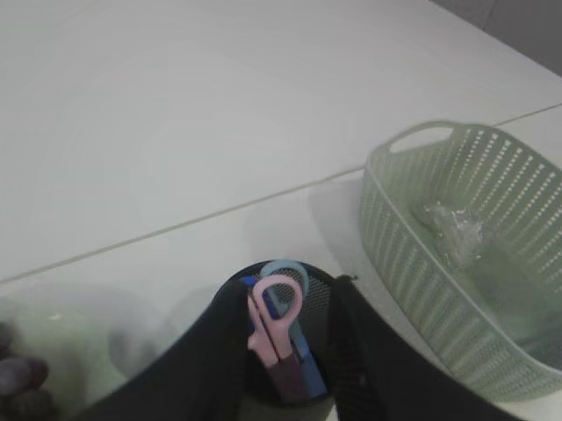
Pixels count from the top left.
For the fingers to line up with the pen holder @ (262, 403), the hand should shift 1.1 cm to the left.
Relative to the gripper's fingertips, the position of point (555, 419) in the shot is lower.
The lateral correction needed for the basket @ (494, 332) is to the right.
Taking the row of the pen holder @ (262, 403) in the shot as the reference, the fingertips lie above it.
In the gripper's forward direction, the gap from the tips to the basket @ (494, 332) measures 10.2 cm.
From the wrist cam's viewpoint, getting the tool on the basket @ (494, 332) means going down.
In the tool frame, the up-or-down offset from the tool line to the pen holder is 8.6 cm down.
